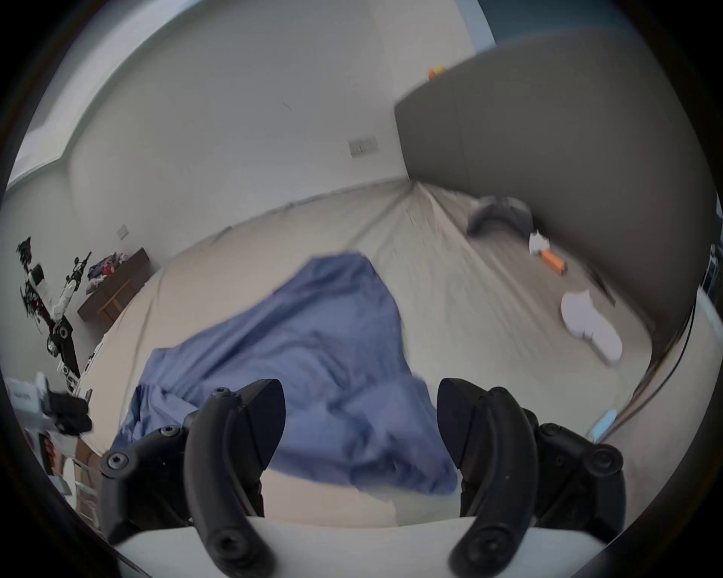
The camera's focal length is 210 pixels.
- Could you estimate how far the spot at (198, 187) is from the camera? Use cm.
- about 108.7 centimeters
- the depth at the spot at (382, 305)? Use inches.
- about 13.4 inches
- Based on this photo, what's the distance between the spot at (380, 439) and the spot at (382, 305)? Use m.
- about 0.202 meters
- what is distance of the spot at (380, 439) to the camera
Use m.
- about 0.184 meters
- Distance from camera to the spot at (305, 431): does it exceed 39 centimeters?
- no
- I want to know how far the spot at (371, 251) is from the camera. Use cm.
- about 51.7 centimeters
